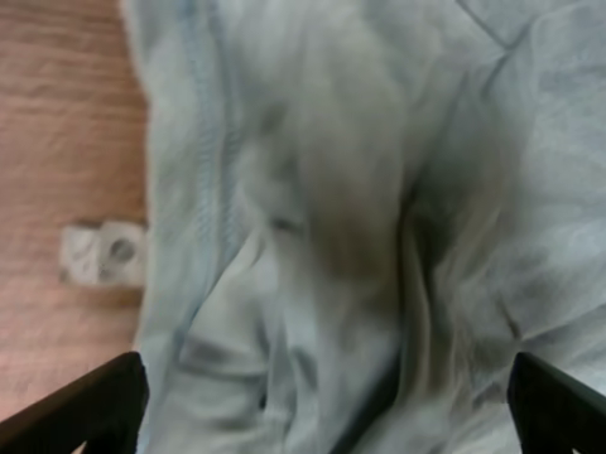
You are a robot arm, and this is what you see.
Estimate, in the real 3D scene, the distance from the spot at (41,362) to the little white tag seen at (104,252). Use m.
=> ~0.036 m
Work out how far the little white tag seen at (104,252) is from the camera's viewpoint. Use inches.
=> ~4.4 in
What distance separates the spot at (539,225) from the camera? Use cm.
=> ~13.6 cm
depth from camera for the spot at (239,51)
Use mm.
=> ~104 mm
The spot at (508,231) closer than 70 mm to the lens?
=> no
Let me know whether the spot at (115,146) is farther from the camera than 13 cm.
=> no
